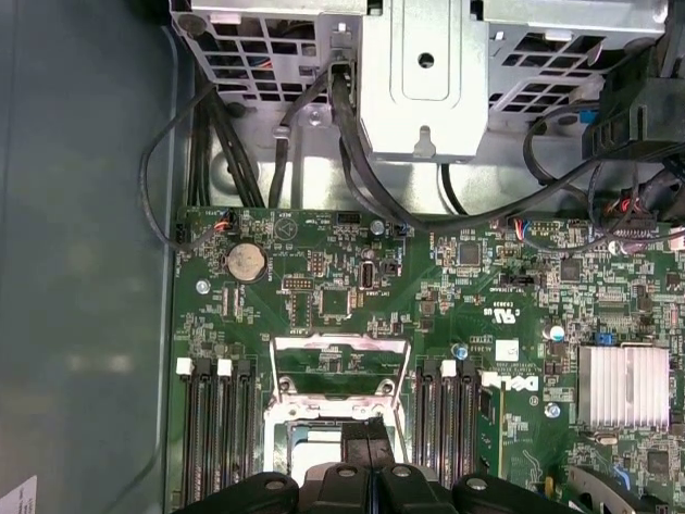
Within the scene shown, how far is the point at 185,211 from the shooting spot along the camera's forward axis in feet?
0.777

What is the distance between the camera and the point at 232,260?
9.08 inches

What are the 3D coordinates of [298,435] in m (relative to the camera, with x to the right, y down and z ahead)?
(-0.023, 0.094, 0.226)

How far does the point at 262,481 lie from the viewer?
0.325 feet

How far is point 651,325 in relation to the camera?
0.242 meters

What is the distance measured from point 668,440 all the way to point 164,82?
0.337 m

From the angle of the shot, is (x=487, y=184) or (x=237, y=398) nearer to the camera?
(x=237, y=398)

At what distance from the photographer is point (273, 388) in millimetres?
233

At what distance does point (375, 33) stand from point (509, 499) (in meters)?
0.155

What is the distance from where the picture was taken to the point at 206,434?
0.747 feet

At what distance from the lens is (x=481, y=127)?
161 millimetres

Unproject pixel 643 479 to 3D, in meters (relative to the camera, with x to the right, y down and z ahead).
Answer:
(0.168, 0.125, 0.238)

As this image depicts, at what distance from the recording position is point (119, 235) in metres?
0.180

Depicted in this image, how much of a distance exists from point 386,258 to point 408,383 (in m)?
0.069

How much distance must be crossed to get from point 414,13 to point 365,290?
0.441 ft

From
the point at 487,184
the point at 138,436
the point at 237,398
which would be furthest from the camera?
the point at 487,184

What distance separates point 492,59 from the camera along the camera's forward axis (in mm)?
193

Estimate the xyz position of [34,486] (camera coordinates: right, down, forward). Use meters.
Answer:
(-0.094, 0.070, 0.129)

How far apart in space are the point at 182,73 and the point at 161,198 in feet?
0.238

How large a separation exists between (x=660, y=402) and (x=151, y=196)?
288mm

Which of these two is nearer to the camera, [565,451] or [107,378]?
[107,378]

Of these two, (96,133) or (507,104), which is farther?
(507,104)

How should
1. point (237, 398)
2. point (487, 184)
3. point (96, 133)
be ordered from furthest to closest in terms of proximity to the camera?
1. point (487, 184)
2. point (237, 398)
3. point (96, 133)
